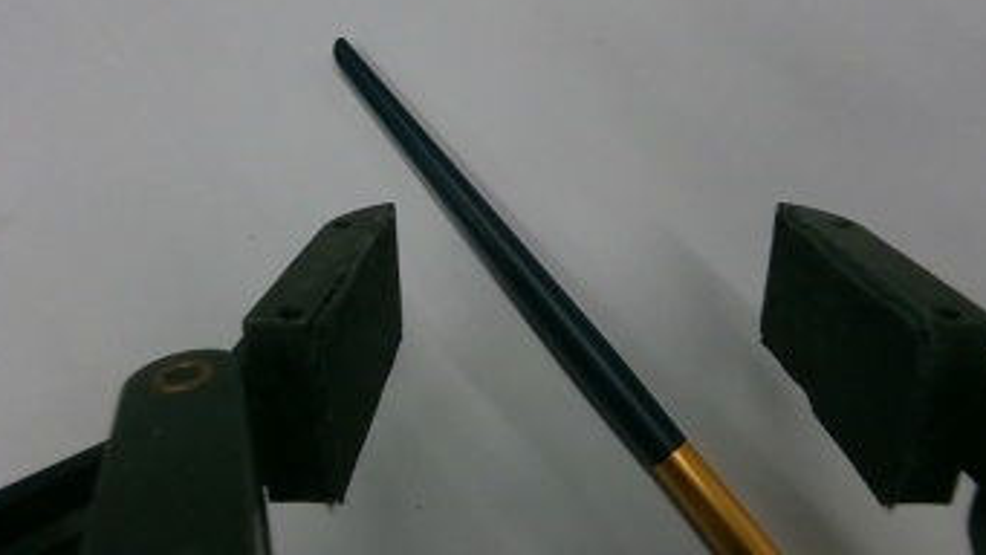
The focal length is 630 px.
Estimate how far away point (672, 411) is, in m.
0.110
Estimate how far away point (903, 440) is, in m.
0.067
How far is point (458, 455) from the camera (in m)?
0.108
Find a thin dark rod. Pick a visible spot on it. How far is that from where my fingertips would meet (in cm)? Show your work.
Where the fingertips would meet: pixel (577, 256), depth ≈ 11.2 cm
Thin dark rod: pixel (585, 356), depth ≈ 11.2 cm
Forward = object depth - fingertip depth = 11.2 - 11.2 = 0.0 cm
Right of the fingertips ≈ 0.2 cm
Down from the fingertips ≈ 1.8 cm
Distance = sqrt(forward^2 + right^2 + down^2) = sqrt(0.0^2 + 0.2^2 + 1.8^2) = 1.8 cm
